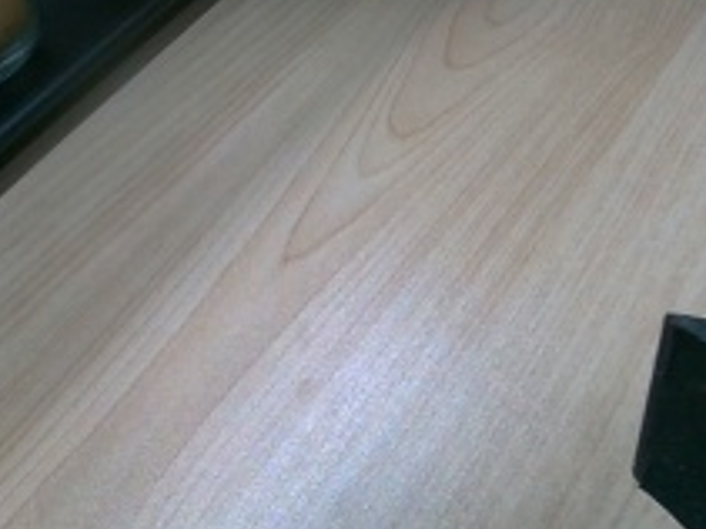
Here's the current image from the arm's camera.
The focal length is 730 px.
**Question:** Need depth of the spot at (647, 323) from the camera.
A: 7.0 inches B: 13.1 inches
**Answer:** A

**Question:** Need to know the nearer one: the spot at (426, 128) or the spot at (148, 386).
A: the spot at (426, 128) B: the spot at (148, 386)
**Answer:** B

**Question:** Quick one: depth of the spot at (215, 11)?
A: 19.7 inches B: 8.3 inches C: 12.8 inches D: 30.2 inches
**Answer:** C

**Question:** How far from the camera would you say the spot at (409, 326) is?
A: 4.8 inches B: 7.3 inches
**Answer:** B

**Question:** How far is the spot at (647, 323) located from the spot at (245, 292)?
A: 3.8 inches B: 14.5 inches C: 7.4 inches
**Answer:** A

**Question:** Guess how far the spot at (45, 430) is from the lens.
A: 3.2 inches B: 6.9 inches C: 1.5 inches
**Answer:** B

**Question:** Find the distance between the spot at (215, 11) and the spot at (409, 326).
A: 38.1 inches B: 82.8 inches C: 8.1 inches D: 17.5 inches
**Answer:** C

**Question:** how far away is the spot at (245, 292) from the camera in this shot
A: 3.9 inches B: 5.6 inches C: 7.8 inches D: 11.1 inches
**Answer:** C

